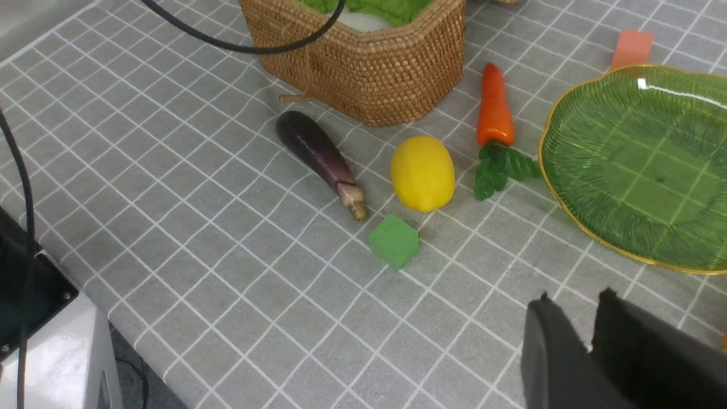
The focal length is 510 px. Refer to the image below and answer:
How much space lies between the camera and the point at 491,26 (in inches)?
27.40

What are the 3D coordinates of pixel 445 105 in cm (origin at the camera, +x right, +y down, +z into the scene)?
(8.6, -13.2, 63.0)

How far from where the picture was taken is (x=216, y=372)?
48.8 centimetres

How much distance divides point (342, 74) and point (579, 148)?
0.271 m

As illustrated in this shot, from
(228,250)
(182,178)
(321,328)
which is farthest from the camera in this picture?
(182,178)

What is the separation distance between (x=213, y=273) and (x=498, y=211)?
1.010 feet

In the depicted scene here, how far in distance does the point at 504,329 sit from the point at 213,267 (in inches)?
12.09

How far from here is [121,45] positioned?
819 mm

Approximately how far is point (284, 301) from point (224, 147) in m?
0.242

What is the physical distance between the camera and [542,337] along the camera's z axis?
0.094 meters

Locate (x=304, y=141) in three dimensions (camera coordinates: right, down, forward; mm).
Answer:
(-80, -83, 586)

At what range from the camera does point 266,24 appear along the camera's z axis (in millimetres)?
620

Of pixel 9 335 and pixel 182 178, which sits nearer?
pixel 9 335

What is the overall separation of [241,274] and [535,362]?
1.594 feet

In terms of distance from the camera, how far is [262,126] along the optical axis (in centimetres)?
66.5

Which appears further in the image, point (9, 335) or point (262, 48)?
point (262, 48)

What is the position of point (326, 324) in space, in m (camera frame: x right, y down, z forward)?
(-0.046, 0.106, 0.496)

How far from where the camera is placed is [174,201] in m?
0.617

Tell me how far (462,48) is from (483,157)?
14.9 centimetres

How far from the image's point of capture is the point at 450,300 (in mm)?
489

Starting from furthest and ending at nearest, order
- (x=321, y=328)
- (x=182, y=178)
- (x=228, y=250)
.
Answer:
(x=182, y=178), (x=228, y=250), (x=321, y=328)

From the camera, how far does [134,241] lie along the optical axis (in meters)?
0.593
